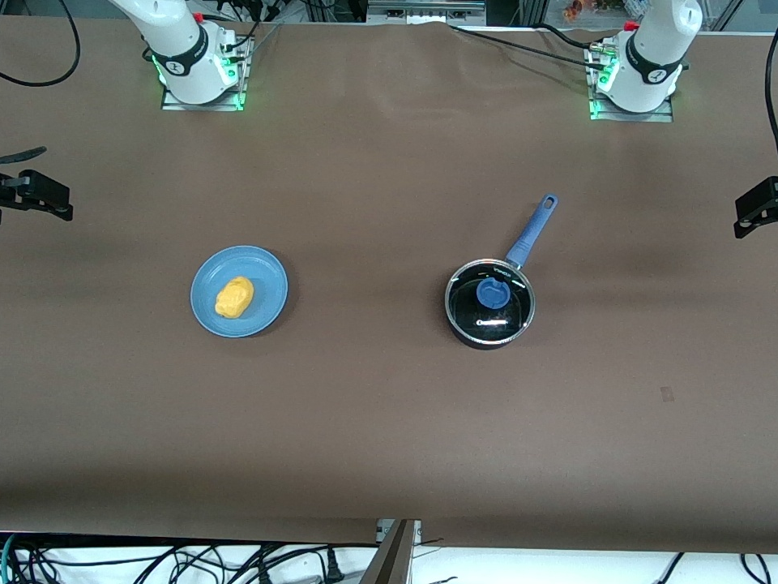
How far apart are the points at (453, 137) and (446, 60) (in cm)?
21.3
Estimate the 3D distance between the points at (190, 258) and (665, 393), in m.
1.02
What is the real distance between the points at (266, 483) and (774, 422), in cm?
98.2
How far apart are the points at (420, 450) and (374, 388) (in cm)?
14.9
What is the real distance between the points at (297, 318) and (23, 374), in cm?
55.5
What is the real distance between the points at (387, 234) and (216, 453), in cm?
55.8
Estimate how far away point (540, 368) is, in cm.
105.6
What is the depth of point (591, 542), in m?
0.96
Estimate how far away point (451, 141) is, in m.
1.21
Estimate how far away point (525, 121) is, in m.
1.24
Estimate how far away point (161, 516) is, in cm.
96.5
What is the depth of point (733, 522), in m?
0.97
